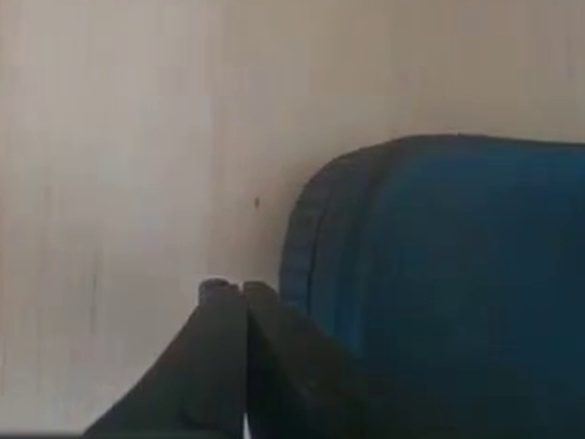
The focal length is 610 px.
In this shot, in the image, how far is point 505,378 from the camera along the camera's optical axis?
16.5 centimetres

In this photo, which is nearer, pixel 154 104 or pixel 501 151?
pixel 154 104

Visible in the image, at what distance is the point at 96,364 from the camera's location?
0.130 m

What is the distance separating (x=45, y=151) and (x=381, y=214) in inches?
3.04

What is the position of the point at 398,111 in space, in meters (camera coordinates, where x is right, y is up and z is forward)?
(0.027, 0.028, 0.167)

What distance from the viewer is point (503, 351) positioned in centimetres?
16.5

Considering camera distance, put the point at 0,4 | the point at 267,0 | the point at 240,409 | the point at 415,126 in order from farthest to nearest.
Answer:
the point at 415,126 > the point at 267,0 > the point at 0,4 > the point at 240,409

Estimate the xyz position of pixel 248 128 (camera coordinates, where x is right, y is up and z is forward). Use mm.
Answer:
(-11, 22, 147)

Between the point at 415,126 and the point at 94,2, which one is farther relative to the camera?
the point at 415,126

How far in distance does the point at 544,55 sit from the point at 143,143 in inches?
4.84

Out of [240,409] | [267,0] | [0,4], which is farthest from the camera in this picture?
[267,0]

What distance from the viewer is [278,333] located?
0.084 meters

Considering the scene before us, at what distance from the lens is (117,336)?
132 mm

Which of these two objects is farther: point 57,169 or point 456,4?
point 456,4

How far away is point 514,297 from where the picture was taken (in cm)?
16.6

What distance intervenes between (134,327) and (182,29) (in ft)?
0.229

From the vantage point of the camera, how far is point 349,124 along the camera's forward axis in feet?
0.525

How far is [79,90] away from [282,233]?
0.194 feet

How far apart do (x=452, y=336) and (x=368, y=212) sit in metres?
0.041

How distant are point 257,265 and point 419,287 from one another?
3.9 cm

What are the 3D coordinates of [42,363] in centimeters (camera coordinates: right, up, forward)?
(-5.4, -3.1, 12.5)

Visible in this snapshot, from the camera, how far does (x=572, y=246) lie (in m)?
0.174

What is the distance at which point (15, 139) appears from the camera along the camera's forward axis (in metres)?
0.122
